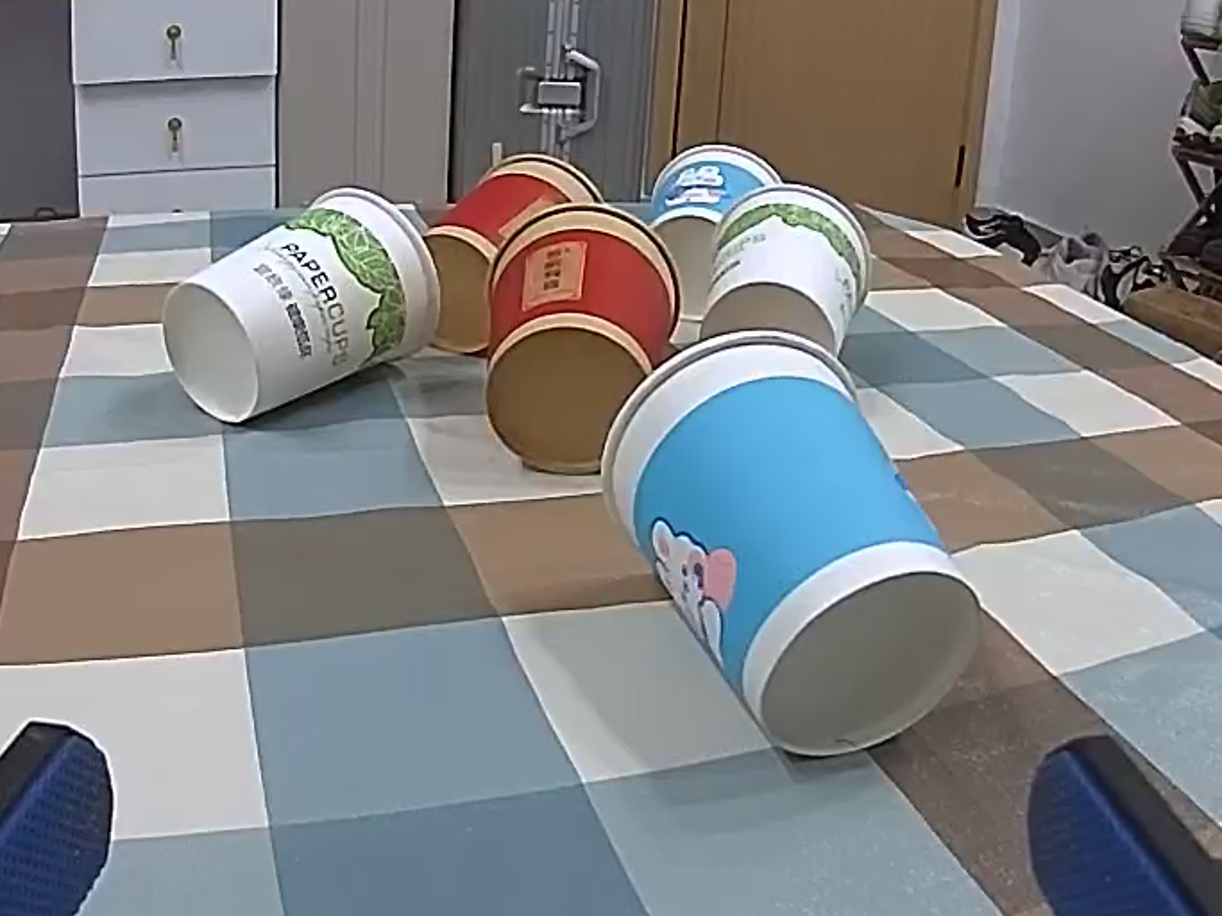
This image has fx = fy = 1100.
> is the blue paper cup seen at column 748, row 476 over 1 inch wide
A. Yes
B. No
A
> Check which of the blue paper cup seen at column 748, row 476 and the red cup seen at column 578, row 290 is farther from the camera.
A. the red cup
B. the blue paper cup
A
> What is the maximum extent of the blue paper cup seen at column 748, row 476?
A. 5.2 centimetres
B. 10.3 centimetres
B
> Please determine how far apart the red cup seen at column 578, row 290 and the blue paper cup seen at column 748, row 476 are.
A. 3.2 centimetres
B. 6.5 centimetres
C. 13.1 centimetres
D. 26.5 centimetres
C
